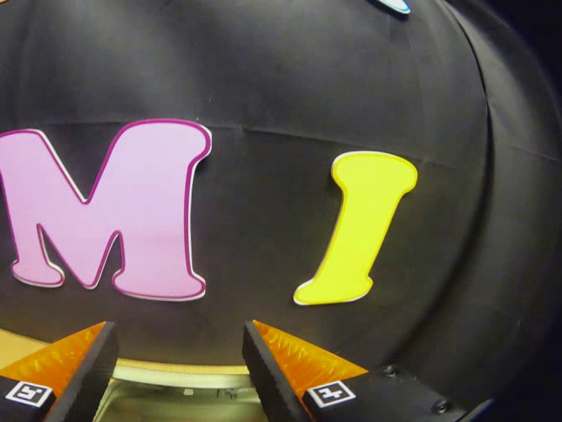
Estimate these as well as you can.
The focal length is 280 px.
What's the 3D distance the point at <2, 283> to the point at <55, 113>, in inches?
15.4 in
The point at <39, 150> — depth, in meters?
0.238 m
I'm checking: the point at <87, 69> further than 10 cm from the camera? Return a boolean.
true
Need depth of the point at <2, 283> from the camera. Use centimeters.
28.2 cm
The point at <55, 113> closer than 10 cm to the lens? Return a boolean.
false
